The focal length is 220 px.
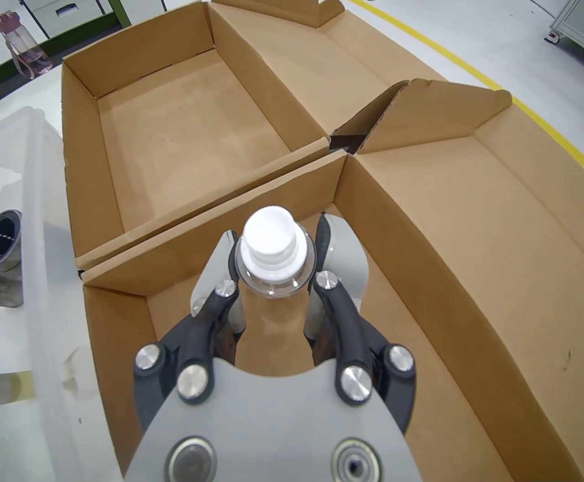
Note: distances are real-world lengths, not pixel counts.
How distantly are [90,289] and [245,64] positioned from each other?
284 mm

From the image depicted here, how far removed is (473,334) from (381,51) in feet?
1.34

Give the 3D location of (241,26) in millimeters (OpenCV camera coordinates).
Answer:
(-51, -253, 253)

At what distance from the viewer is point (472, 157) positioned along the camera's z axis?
21.3 cm

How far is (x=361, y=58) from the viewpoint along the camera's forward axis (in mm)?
337

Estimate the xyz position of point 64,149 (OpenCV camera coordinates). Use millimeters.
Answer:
(-206, -78, 192)

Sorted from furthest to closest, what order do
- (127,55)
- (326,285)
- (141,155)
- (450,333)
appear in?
1. (127,55)
2. (141,155)
3. (450,333)
4. (326,285)

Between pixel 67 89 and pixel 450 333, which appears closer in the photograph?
pixel 450 333

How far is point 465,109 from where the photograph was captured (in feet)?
0.63

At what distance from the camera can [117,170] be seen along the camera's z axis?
0.857 feet

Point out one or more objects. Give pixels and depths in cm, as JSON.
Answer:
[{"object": "cardboard box", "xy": [455, 255], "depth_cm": 13.4}]

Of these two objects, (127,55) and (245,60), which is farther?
(127,55)

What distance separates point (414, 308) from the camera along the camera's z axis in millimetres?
174

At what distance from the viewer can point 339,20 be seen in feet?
1.21

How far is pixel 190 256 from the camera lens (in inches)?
7.02

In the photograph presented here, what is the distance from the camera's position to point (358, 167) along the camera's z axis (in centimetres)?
16.3

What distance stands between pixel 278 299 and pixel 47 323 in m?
0.15

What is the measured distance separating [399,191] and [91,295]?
227mm
